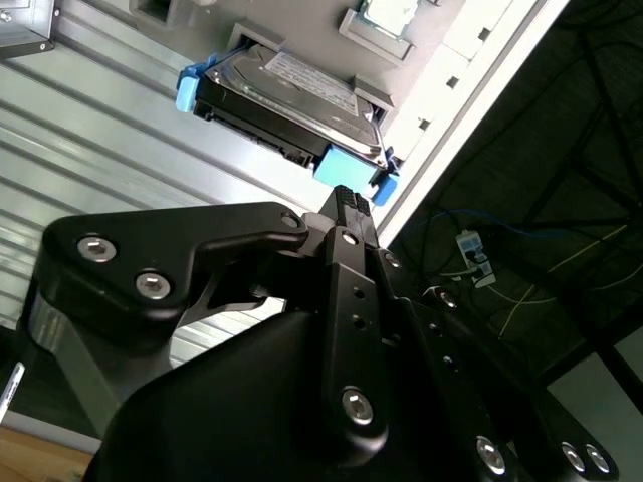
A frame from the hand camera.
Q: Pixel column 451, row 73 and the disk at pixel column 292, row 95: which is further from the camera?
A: pixel column 451, row 73
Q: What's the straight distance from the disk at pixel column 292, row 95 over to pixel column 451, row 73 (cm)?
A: 17.5
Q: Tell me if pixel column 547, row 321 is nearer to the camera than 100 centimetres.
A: no
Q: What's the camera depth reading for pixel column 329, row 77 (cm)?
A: 29.9
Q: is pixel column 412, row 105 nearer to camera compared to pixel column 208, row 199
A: yes
